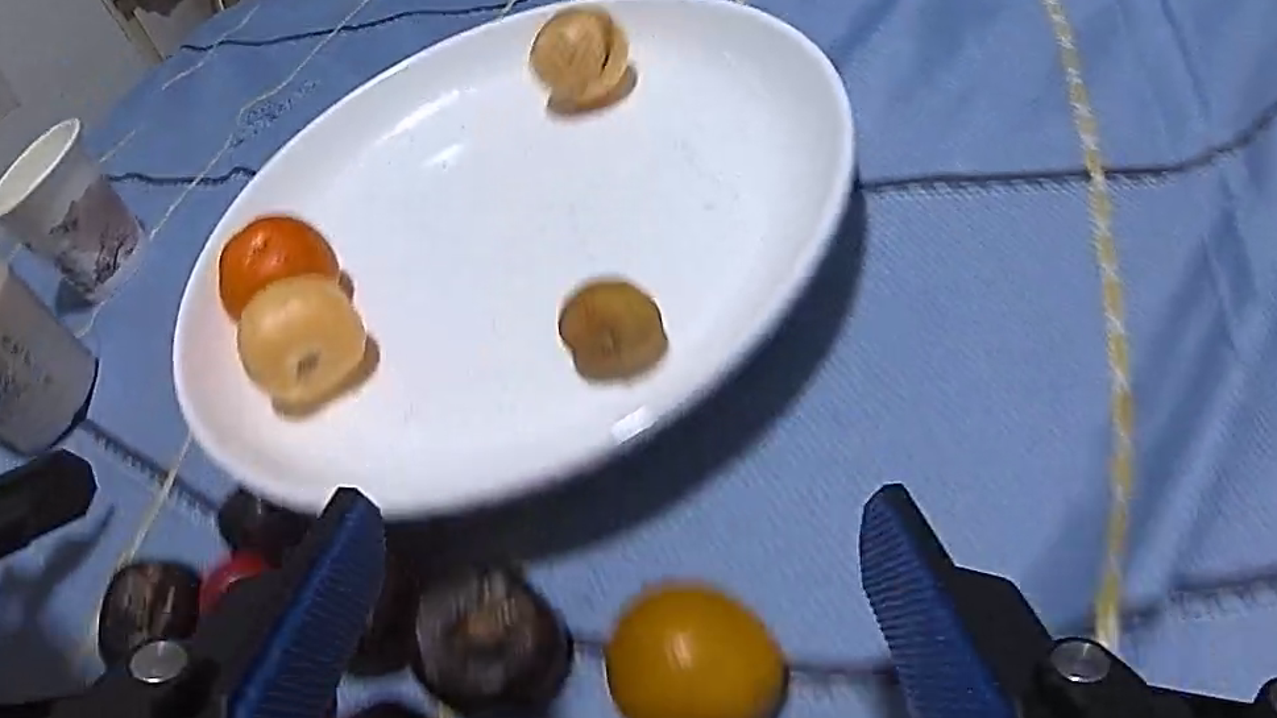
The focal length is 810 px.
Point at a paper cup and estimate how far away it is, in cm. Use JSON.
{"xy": [52, 196], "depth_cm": 33.7}
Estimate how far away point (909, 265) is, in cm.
24.0
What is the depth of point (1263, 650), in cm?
12.6
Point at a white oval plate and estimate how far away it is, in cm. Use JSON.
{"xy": [469, 208], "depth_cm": 31.9}
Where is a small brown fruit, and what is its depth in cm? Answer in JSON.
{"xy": [608, 322], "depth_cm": 22.1}
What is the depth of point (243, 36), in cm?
60.4
